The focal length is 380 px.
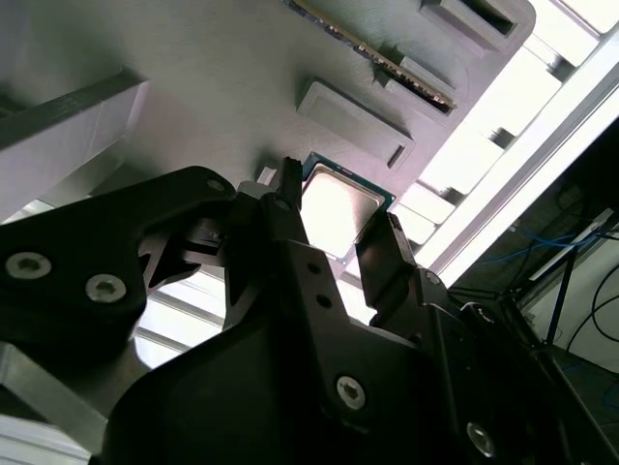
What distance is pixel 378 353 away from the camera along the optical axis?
0.263 ft

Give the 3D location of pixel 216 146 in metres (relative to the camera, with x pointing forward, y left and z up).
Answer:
(0.199, 0.048, 0.044)

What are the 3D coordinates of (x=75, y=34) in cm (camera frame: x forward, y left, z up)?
(17.2, 10.6, 8.9)

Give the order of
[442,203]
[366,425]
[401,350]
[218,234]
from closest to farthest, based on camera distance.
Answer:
[366,425] < [401,350] < [218,234] < [442,203]

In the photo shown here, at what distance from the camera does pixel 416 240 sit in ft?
0.778

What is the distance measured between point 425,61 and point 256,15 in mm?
79

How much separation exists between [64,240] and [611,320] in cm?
156.7

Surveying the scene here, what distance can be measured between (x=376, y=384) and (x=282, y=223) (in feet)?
0.169

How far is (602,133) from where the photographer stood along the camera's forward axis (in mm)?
200

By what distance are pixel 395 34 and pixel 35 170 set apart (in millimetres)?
153

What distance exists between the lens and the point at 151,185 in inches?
3.93

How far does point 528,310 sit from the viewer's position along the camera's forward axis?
3.939 ft

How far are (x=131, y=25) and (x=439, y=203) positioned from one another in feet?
0.597

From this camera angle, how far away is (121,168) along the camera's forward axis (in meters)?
0.205

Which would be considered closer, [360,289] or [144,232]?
[144,232]

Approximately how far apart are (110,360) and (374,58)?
14.7cm

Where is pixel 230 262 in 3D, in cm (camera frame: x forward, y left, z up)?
(11.7, 2.4, -1.0)

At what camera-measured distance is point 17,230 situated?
0.234 feet

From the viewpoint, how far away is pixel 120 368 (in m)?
0.067

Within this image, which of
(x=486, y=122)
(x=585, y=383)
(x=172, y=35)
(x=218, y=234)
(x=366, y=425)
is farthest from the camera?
(x=585, y=383)

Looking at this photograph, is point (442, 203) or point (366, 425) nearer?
point (366, 425)

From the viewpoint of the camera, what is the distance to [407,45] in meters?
0.174

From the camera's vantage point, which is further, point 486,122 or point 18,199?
point 486,122
